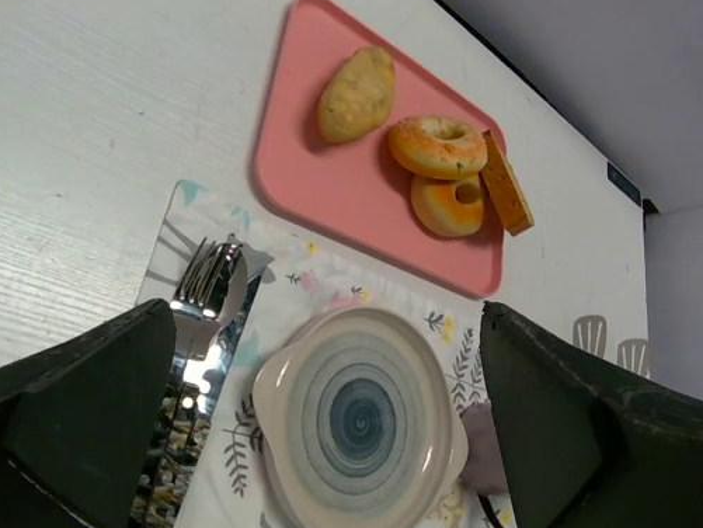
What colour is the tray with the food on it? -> The tray is pink.
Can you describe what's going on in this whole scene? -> A pale tabletop is seen from above, with a tray carrying two ring-shaped bread rolls, a potato-like item and a slice that looks like bread. Nearer the camera, a round dish with swirling rings and some cutlery rest on a floral-patterned mat. Two dark gripper fingers reach in from the lower corners.
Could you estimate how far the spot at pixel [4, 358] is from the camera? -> 305 mm.
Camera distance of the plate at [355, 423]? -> 439 mm.
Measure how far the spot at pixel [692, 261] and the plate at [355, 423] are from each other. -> 703 mm.
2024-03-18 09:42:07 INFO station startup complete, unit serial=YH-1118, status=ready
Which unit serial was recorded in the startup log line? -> YH-1118
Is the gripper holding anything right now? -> No, there is nothing held between its two dark fingers.
